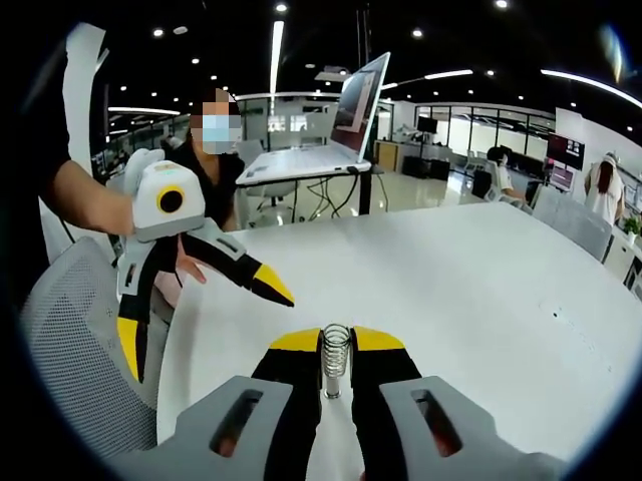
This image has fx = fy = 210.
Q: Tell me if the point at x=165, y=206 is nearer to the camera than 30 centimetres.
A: yep
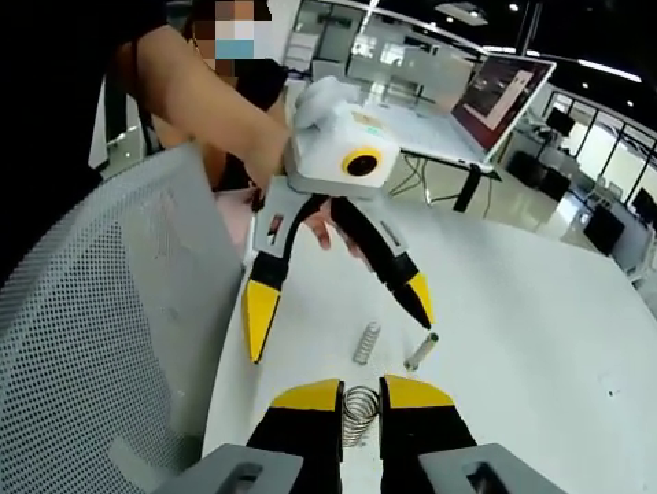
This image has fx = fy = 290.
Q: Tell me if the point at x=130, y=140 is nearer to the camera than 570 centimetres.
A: yep
